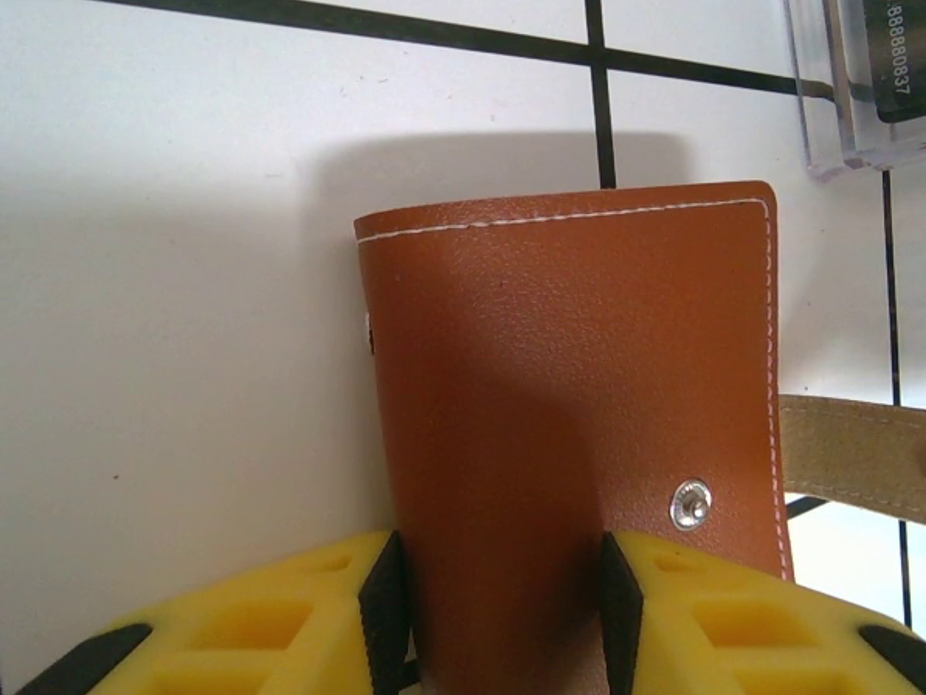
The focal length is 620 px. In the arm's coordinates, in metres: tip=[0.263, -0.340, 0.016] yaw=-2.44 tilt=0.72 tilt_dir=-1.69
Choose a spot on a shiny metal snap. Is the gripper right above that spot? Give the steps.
Shiny metal snap: at (691, 501)
Spot straight below the gripper: (502, 559)
Gap right in the image ~ 0.029 m
Gap up in the image ~ 0.007 m
Image right, in the arm's axes = (cos(yaw), sin(yaw)) = (cos(-2.44), sin(-2.44)) = (-0.764, -0.645)
Image up, in the arm's axes = (-sin(yaw), cos(yaw)) = (0.645, -0.764)
Move = gap right * image right + gap up * image up = 0.029 * (-0.764, -0.645) + 0.007 * (0.645, -0.764) = (-0.018, -0.024) m
Goal = tip + move = (0.263, -0.340) + (-0.018, -0.024) = (0.245, -0.364) m
Distance to move = sqrt((-0.018)**2 + (-0.024)**2) = 0.030 m
Lined up (within 0.02 m)? 0.030 >= 0.02, so no
